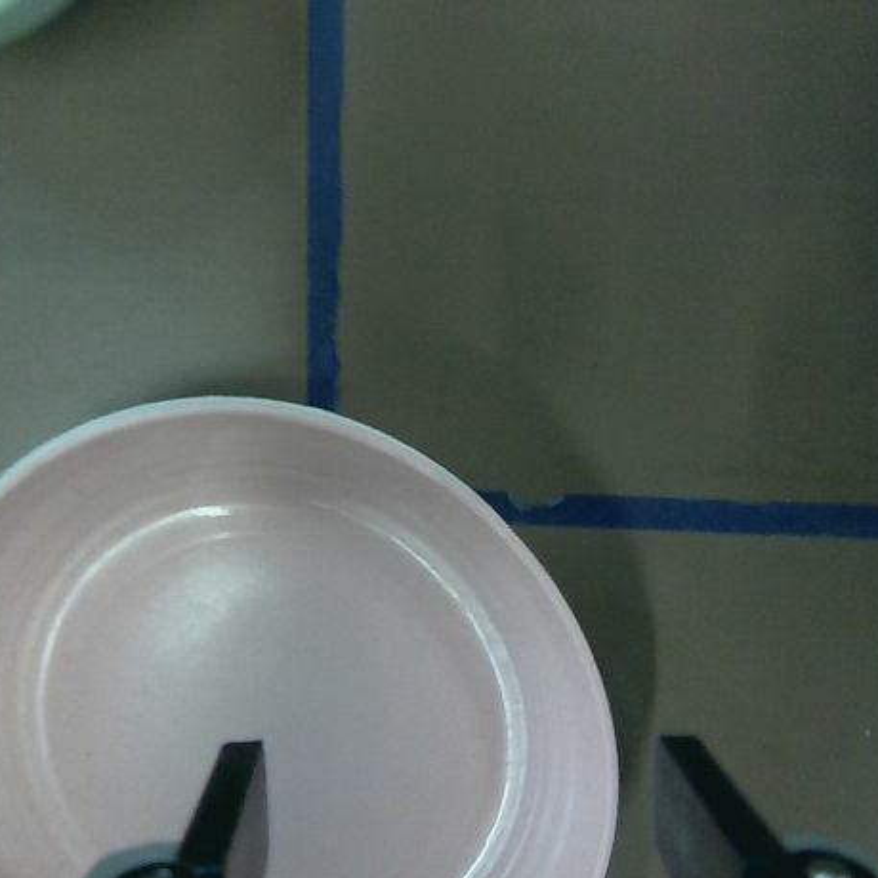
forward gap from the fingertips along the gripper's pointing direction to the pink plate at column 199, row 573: 4.1 inches
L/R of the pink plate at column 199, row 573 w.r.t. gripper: Left
